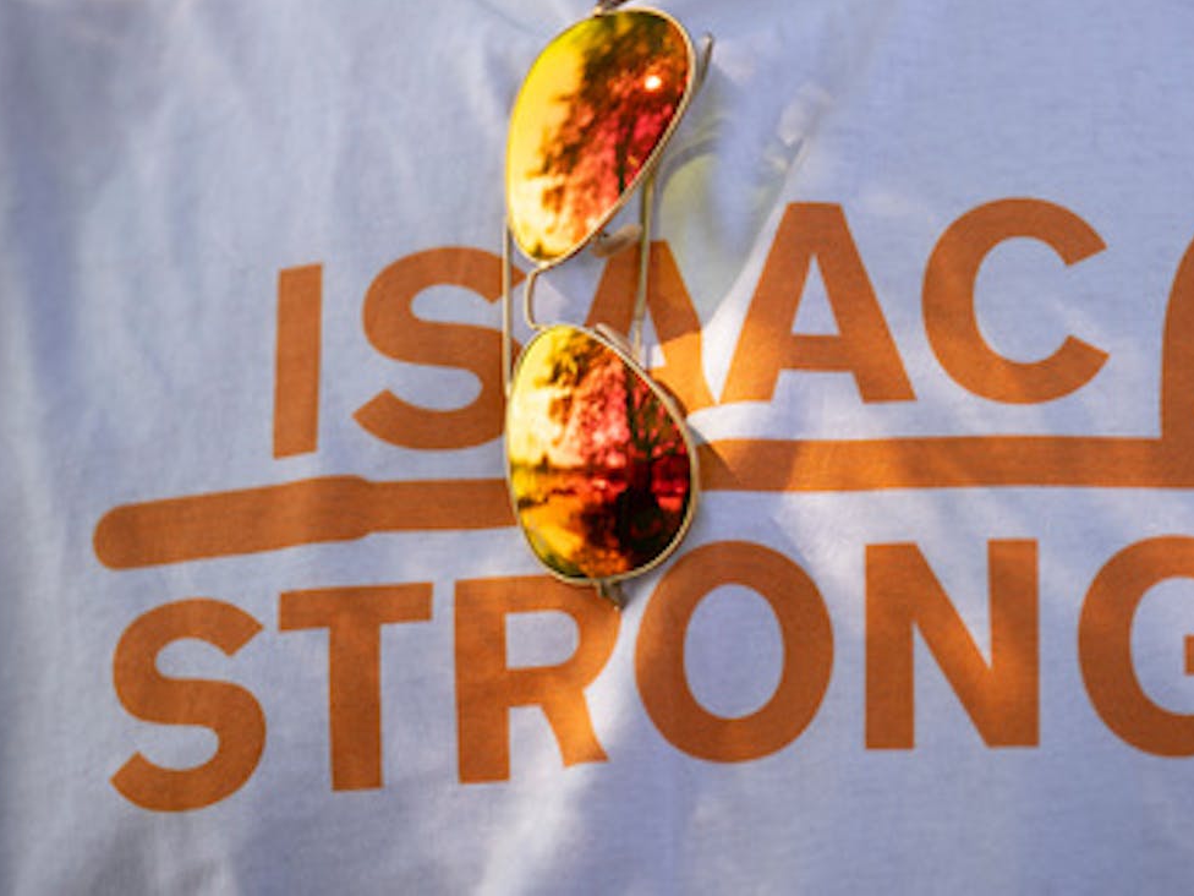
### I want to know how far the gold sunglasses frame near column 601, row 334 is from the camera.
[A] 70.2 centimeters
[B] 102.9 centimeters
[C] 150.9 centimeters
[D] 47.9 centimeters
[A]

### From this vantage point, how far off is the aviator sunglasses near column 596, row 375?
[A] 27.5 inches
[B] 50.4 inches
[A]

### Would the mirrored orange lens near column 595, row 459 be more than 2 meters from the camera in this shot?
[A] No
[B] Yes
[A]

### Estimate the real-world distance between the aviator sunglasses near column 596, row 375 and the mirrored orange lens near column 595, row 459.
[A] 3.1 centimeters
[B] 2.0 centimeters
[B]

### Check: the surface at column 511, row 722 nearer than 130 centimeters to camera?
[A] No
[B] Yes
[B]

